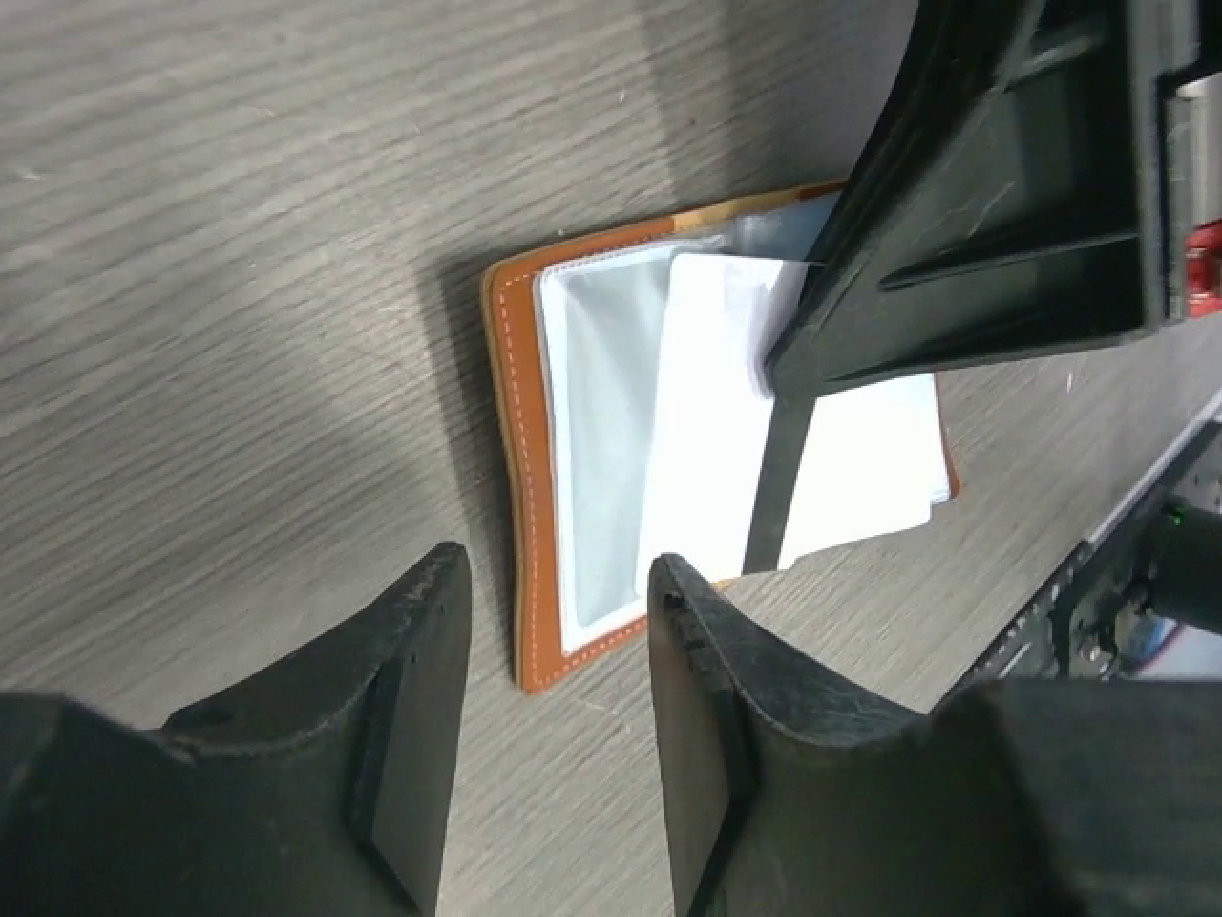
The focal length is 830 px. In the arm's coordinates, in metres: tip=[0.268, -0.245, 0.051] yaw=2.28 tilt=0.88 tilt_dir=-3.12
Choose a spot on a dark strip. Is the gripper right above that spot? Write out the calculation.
Dark strip: at (791, 411)
Going straight down, the gripper lands at: (455, 516)
Gap right in the image ≈ 0.085 m
Gap up in the image ≈ 0.016 m
Image right, in the arm's axes = (cos(yaw), sin(yaw)) = (cos(2.28), sin(2.28)) = (-0.651, 0.759)
Image up, in the arm's axes = (-sin(yaw), cos(yaw)) = (-0.759, -0.651)
Move = gap right × image right + gap up × image up = 0.085 × (-0.651, 0.759) + 0.016 × (-0.759, -0.651) = (-0.067, 0.054) m
New position = tip + move = (0.268, -0.245) + (-0.067, 0.054) = (0.201, -0.191) m
Distance to move = √((-0.067)² + 0.054²) = 0.086 m
Lined up (within 0.02 m)? 0.086 ≥ 0.02, so no
